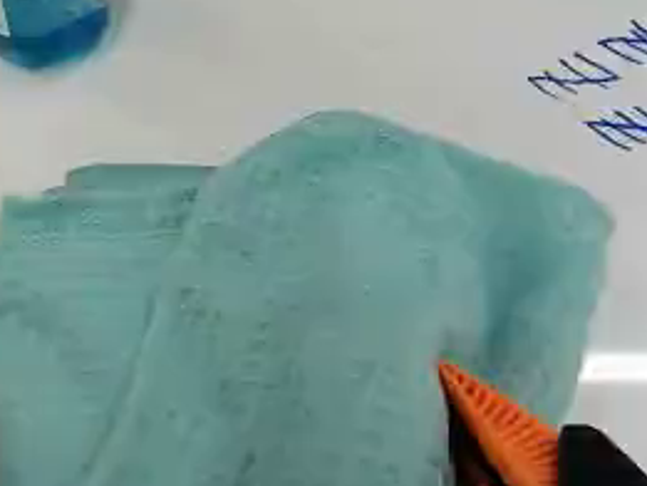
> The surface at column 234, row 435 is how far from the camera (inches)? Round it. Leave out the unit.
6
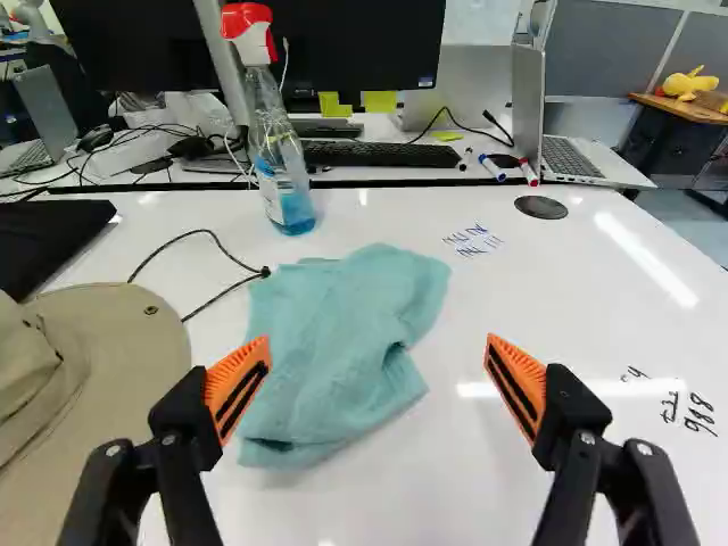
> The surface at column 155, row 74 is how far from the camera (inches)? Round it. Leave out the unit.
19
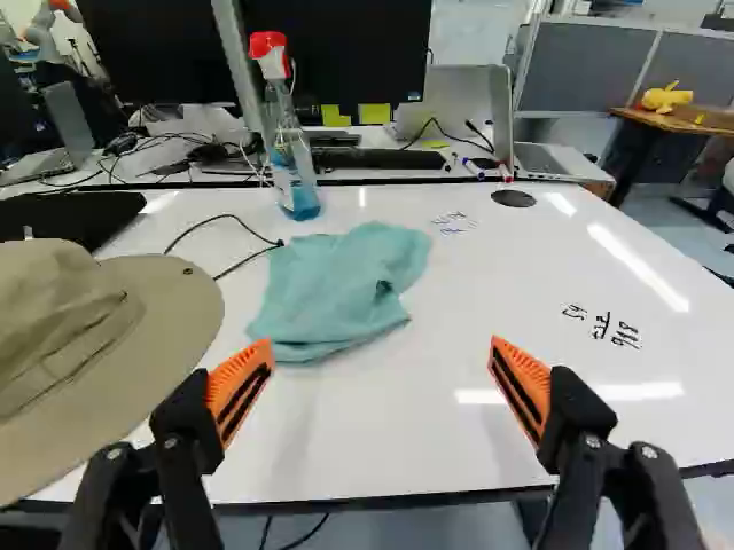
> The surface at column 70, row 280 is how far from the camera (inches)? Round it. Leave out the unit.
8
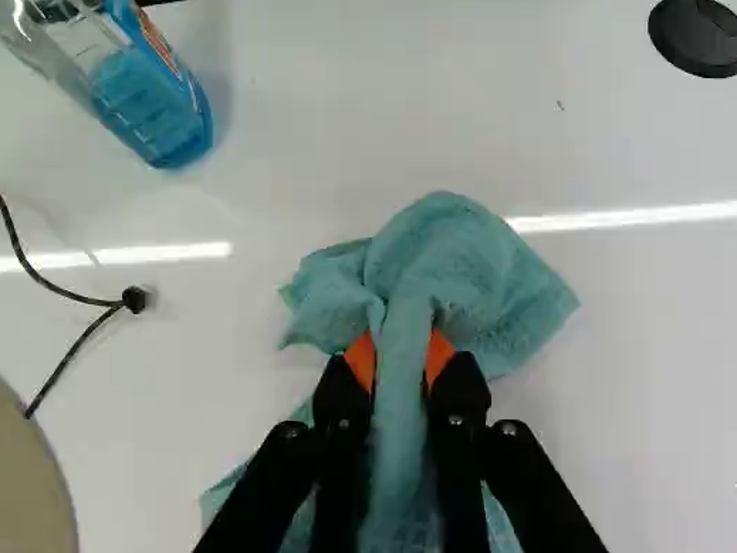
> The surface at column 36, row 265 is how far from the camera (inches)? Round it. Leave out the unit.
10
